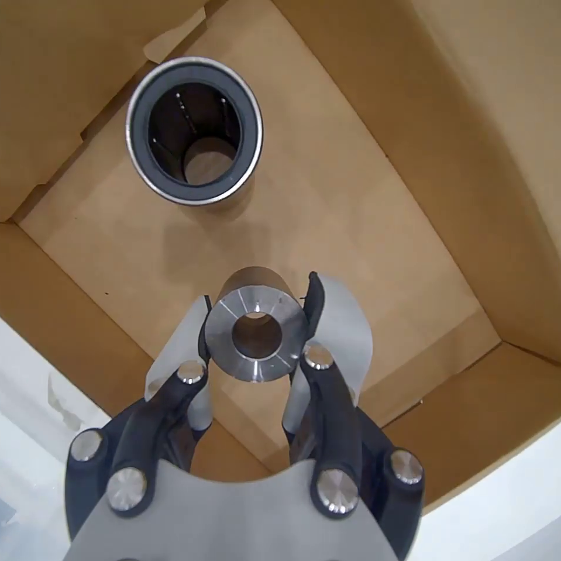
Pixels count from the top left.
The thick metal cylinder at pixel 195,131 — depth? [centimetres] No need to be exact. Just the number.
15

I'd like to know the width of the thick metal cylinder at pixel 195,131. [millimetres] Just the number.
51

